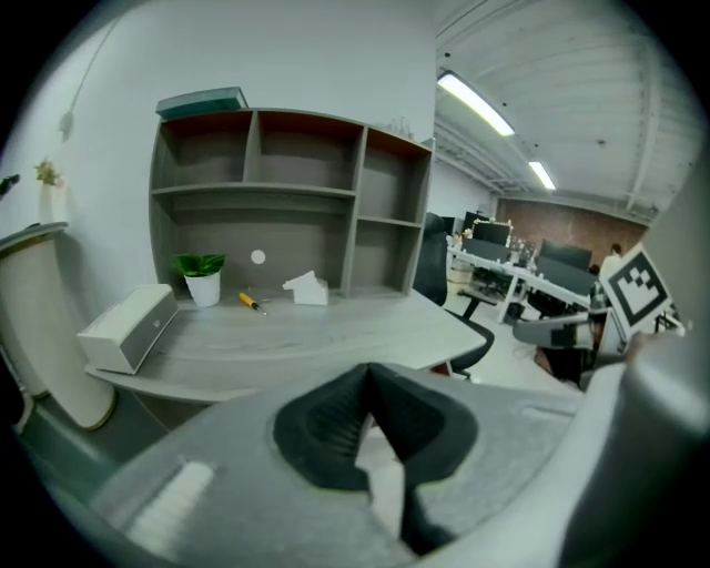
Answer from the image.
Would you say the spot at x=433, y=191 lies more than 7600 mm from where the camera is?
nope
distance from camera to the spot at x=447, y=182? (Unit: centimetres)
I'd estimate 329.6 cm.
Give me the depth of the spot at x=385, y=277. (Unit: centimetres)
The camera is 73.1 cm from the spot at x=385, y=277.
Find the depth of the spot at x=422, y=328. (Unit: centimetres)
I'd say 44.4 cm.
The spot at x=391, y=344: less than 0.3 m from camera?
nope
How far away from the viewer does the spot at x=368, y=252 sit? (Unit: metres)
It's 0.665 m away.
